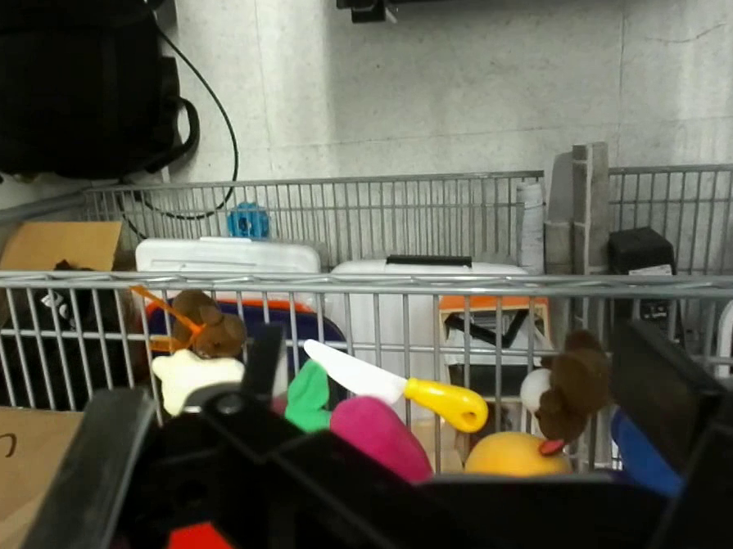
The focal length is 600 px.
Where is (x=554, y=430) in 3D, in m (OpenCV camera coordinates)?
(0.111, 0.093, 0.360)

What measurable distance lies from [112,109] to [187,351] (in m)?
0.717

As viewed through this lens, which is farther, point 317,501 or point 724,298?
point 724,298

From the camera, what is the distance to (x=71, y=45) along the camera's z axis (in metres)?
0.901

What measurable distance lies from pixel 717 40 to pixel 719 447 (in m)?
1.063

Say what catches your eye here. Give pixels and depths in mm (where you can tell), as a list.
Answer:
- wire bench [394,281]
- cream plush [191,378]
- ribboned brown plush toy [213,326]: 406 mm

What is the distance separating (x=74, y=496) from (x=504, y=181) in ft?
3.090

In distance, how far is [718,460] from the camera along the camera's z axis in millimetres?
94

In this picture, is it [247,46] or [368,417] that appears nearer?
[368,417]

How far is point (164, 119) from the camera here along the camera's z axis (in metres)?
1.129

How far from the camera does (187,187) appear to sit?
3.799 feet

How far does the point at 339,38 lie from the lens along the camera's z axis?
106.9 cm

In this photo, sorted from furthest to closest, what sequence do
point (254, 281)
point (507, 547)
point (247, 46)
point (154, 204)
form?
point (154, 204) → point (247, 46) → point (254, 281) → point (507, 547)

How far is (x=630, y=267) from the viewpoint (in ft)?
2.746

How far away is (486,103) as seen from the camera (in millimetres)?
1054

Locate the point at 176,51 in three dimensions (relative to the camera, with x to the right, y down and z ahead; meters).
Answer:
(-0.362, -0.424, 1.136)

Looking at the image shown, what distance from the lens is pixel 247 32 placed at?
109.8 centimetres

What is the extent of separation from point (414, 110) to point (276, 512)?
41.14 inches
